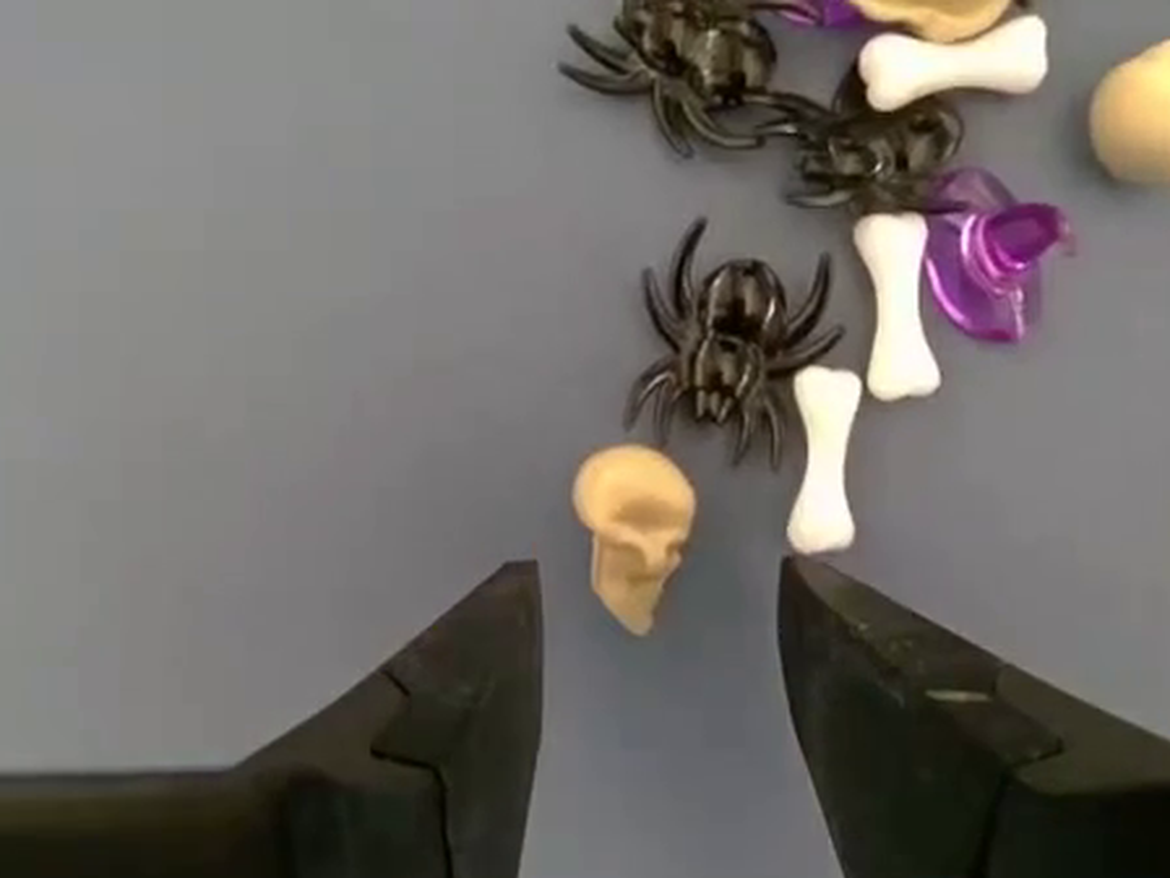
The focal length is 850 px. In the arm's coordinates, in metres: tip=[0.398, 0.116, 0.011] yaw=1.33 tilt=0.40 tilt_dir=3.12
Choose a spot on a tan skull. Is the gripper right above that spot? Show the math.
Tan skull: pixel (631, 530)
Where the gripper would land: (658, 614)
Offset right in the picture ~ -0.004 m
Offset up in the picture ~ 0.010 m
Picture right, in the arm's axes = (cos(yaw), sin(yaw)) = (cos(1.33), sin(1.33)) = (0.238, 0.971)
Picture up, in the arm's axes = (-sin(yaw), cos(yaw)) = (-0.971, 0.238)
Move = offset right * picture right + offset up * picture up = -0.004 * (0.238, 0.971) + 0.010 * (-0.971, 0.238) = (-0.011, -0.002) m
Target = tip + move = (0.398, 0.116) + (-0.011, -0.002) = (0.387, 0.114) m
Distance to move = sqrt((-0.011)**2 + (-0.002)**2) = 0.011 m
Lined up (within 0.02 m)? 0.011 < 0.02, so yes
